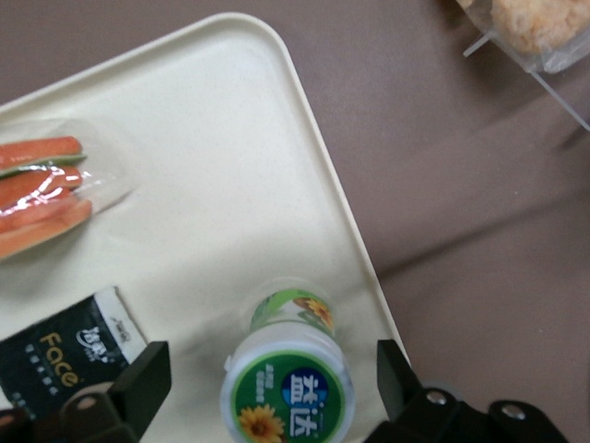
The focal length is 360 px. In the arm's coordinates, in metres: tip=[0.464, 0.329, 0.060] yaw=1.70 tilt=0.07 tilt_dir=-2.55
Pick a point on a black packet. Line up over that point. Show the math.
Black packet: at (64, 356)
Spot straight below the gripper: (276, 344)
Error right in the picture: about -0.124 m
Error up in the picture: about -0.021 m
Picture right, in the arm's axes = (cos(yaw), sin(yaw)) = (cos(1.70), sin(1.70)) = (-0.129, 0.992)
Picture up, in the arm's axes = (-sin(yaw), cos(yaw)) = (-0.992, -0.129)
Move = error right * picture right + error up * picture up = -0.124 * (-0.129, 0.992) + (-0.021) * (-0.992, -0.129) = (0.037, -0.120) m
Goal = tip + move = (0.464, 0.329) + (0.037, -0.120) = (0.501, 0.209) m
Distance to move = sqrt(0.037^2 + (-0.120)^2) = 0.126 m
Lined up before the move (within 0.02 m)? 0.126 >= 0.02, so no
